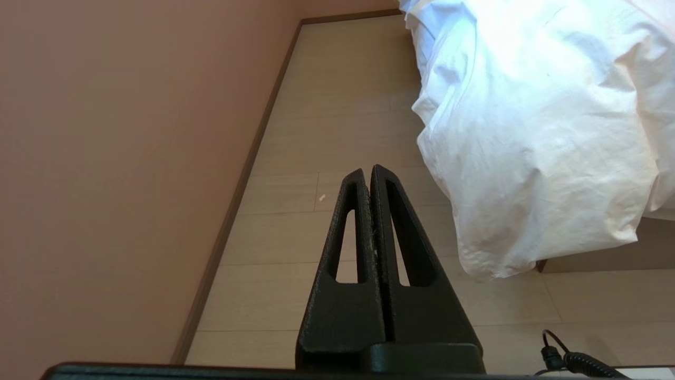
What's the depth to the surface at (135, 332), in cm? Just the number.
65.5
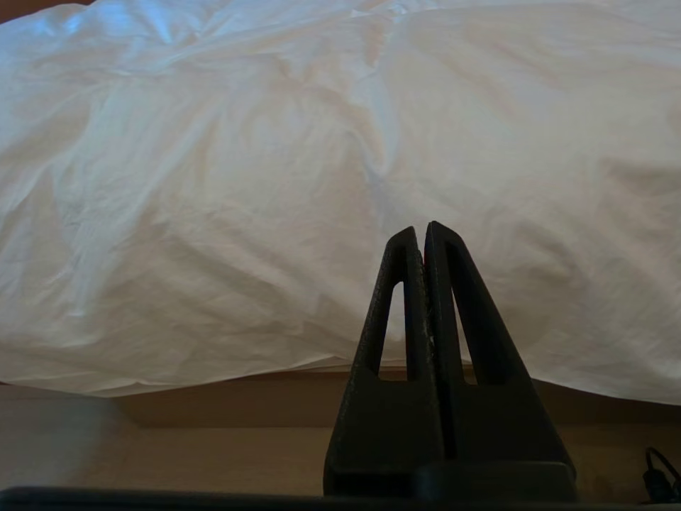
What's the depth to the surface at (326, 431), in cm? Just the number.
84.6
